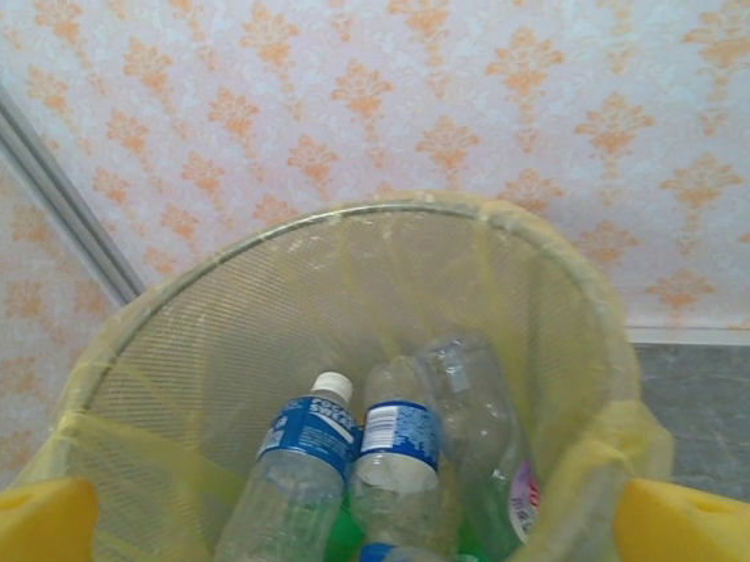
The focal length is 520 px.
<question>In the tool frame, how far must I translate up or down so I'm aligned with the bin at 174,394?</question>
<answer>Down: 11.1 cm</answer>
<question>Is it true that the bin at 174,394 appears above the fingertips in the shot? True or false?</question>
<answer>True</answer>
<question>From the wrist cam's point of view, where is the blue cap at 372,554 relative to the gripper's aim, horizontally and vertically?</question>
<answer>Right: 0.9 cm and down: 18.3 cm</answer>
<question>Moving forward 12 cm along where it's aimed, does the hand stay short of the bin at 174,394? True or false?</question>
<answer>True</answer>
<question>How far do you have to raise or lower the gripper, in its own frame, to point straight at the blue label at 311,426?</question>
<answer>Down: 14.3 cm</answer>
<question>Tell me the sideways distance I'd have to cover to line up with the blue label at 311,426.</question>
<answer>Left: 2.9 cm</answer>
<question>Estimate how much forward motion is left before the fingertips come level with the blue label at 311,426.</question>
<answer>Approximately 20.2 cm</answer>
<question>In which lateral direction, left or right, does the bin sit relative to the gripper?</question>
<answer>Left</answer>
